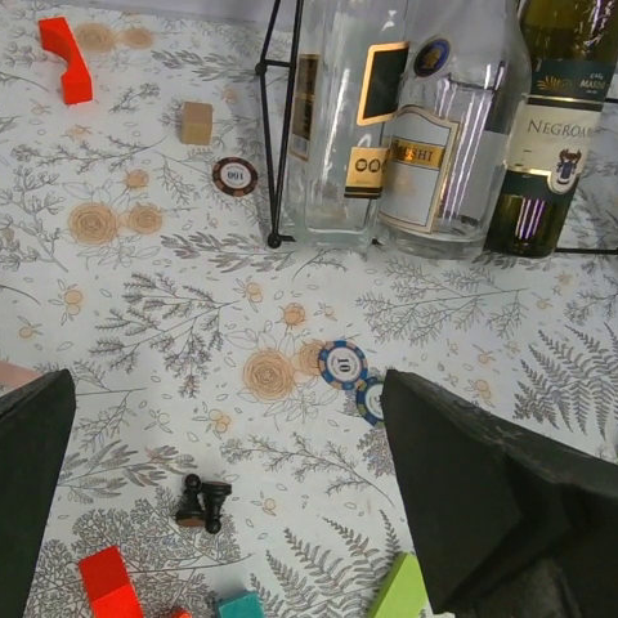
**Give the horizontal offset in the image from the fingertips to the dark green wine bottle at (572, 28). No need to be exact. Answer in a sentence.**
Laterally, the dark green wine bottle at (572, 28) lies away from the gripper tips by 24 cm to the right.

**How far should I advance the hand so its fingertips are level with the dark green wine bottle at (572, 28)? No need to be exact. Answer in a sentence.**
The dark green wine bottle at (572, 28) lies ahead of the gripper tips, along the gripper axis, by 33 cm.

